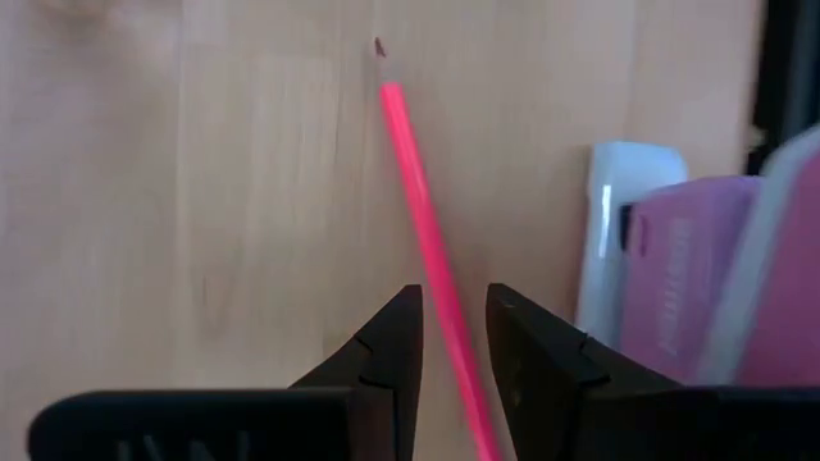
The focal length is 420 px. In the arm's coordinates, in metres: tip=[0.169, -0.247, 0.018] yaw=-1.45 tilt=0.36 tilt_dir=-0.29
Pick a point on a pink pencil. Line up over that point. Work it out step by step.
Pink pencil: pixel (440, 277)
Where the gripper would land: (434, 294)
Gap right in the picture: about 0.002 m
Gap up in the picture: about 0.006 m
Picture right, in the arm's axes = (cos(yaw), sin(yaw)) = (cos(-1.45), sin(-1.45)) = (0.121, -0.993)
Picture up, in the arm's axes = (-sin(yaw), cos(yaw)) = (0.993, 0.121)
Move = gap right * picture right + gap up * picture up = 0.002 * (0.121, -0.993) + 0.006 * (0.993, 0.121) = (0.006, -0.001) m
Goal = tip + move = (0.169, -0.247) + (0.006, -0.001) = (0.175, -0.248) m
Length of the move = sqrt(0.006^2 + (-0.001)^2) = 0.006 m
Lined up before moving (within 0.02 m)? 0.006 < 0.02, so yes
